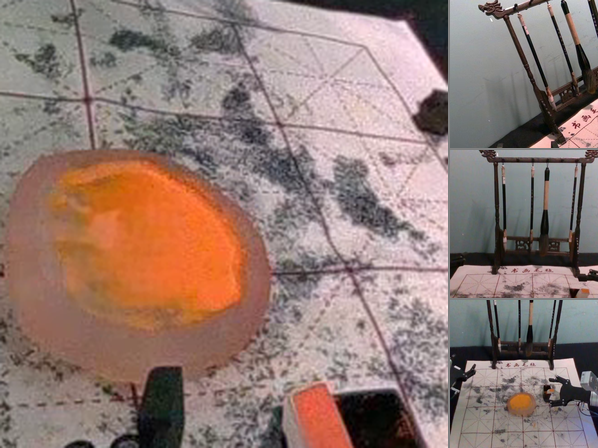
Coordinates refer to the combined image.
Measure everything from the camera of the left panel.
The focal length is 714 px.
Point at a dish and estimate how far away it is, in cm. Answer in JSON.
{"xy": [55, 316], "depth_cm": 21.9}
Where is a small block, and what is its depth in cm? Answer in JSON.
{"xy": [316, 438], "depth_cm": 15.2}
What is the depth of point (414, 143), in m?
0.408
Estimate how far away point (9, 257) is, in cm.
23.1
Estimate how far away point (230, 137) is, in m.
0.344
